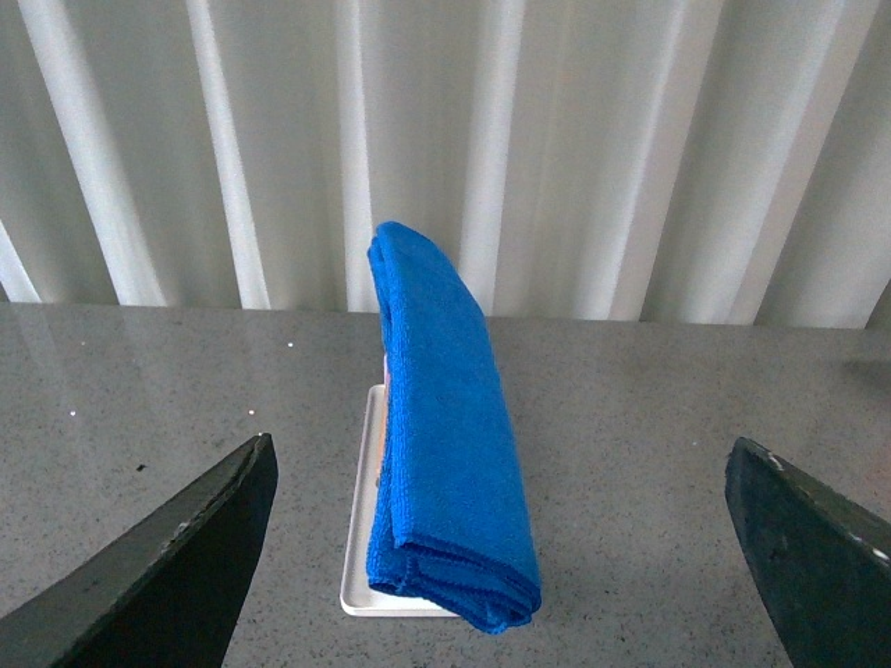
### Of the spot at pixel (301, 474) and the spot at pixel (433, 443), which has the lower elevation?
It's the spot at pixel (301, 474).

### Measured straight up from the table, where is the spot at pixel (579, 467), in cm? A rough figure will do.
Its height is 0 centimetres.

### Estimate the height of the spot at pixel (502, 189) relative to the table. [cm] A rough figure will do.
It's 17 centimetres up.

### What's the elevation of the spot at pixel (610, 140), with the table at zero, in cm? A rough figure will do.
Its height is 23 centimetres.

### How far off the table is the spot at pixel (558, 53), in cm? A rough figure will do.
Its height is 31 centimetres.

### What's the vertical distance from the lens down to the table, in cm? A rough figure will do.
It's 35 centimetres up.

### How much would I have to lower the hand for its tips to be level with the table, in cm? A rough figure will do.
I'd estimate 28 centimetres.

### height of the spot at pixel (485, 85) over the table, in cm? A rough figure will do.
It's 28 centimetres up.

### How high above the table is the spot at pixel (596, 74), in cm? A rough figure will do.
Its height is 30 centimetres.

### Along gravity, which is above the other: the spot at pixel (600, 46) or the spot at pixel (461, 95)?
The spot at pixel (600, 46) is higher.

